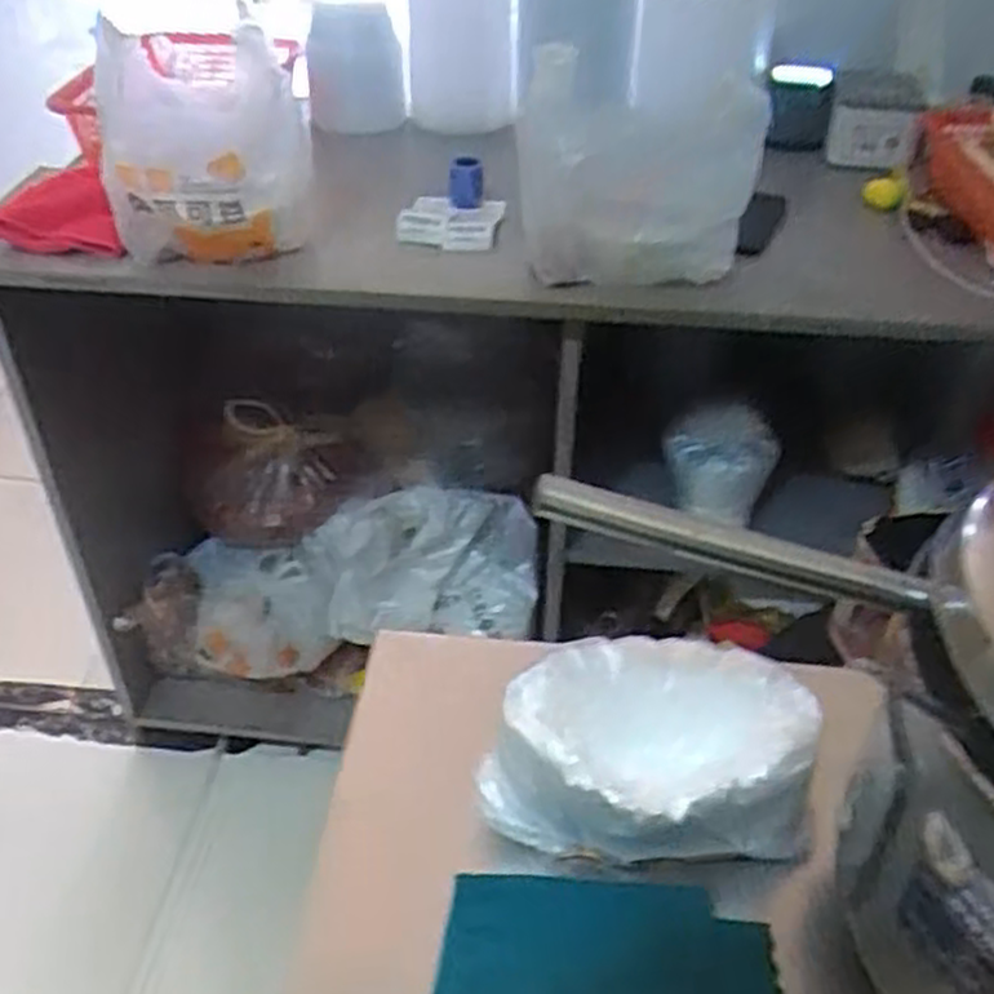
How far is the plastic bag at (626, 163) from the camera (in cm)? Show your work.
Opposite edges: (517, 160), (763, 160)
Real size ≈ 25.7 cm
Size in the image = 763 − 517 = 246 px
Focal length ≈ 1000 px
Distance = focal length × real size / size in the image = 1000 × 25.7 / 246 = 104.5 cm
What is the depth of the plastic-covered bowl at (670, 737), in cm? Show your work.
Opposite edges: (483, 756), (817, 756)
Real size ≈ 20.3 cm
Size in the image = 817 − 483 = 334 px
Distance = focal length × real size / size in the image = 1000 × 20.3 / 334 = 60.8 cm
